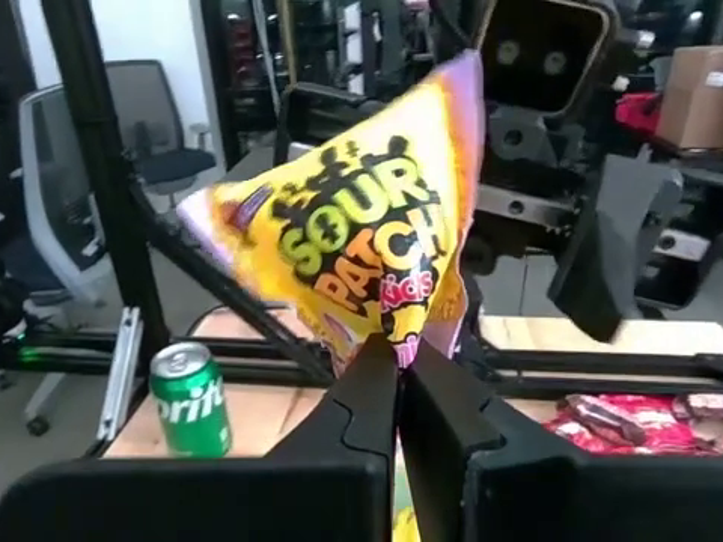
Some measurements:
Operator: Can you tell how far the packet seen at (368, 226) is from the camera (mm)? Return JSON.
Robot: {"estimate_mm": 97}
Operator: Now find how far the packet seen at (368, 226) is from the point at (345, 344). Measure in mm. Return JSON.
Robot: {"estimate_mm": 27}
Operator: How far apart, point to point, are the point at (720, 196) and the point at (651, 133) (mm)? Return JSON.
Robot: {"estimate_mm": 2447}
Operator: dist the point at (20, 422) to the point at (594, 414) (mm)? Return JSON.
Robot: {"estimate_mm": 1975}
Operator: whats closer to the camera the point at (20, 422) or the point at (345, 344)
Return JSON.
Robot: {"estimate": "point at (345, 344)"}
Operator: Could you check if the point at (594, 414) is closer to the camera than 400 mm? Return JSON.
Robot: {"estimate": false}
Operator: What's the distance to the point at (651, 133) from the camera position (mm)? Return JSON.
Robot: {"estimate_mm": 2236}
